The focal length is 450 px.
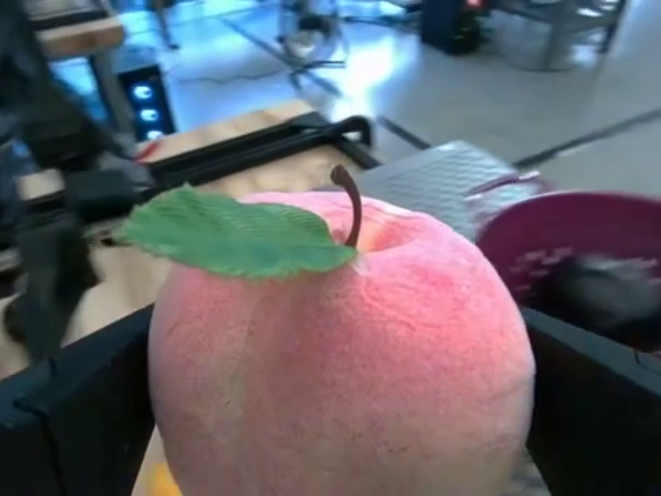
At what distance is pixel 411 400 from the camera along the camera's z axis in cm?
6.6

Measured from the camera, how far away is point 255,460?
0.227 feet

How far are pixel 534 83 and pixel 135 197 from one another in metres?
3.067

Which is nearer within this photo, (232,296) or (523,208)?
(232,296)

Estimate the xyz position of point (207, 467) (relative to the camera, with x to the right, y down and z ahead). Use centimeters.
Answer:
(-2.0, 3.6, 7.2)

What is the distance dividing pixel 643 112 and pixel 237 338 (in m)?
3.021

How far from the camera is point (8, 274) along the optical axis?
0.237m

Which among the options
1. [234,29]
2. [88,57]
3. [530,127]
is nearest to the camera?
[88,57]

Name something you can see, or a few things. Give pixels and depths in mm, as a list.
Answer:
- pink peach-like fruit (339, 343): 68 mm

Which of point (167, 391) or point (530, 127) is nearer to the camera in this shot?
point (167, 391)

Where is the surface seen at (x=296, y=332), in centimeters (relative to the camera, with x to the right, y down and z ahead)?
(-0.5, 1.3, 7.0)

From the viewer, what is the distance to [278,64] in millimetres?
3287

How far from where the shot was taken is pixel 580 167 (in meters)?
2.147

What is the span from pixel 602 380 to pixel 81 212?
0.764ft

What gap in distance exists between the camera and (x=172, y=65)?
11.157 feet

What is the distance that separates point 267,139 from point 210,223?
2.195 feet

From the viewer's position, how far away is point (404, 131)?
2.455 meters

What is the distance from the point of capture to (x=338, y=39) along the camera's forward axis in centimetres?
330.2
